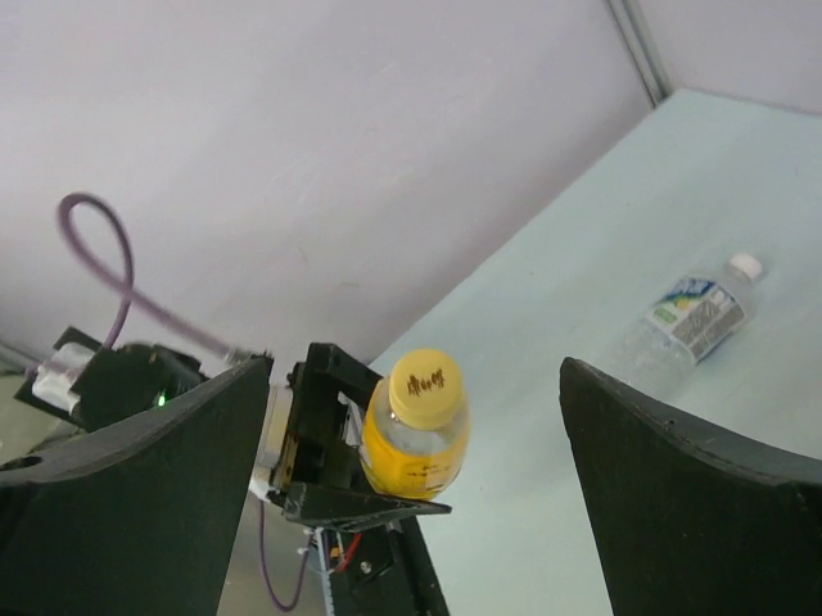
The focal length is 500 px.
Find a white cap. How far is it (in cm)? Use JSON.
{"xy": [740, 262], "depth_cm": 51.2}
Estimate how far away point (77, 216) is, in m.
0.696
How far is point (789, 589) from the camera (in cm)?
6.2
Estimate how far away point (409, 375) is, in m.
0.207
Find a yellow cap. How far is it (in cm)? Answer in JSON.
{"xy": [427, 379], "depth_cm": 20.5}
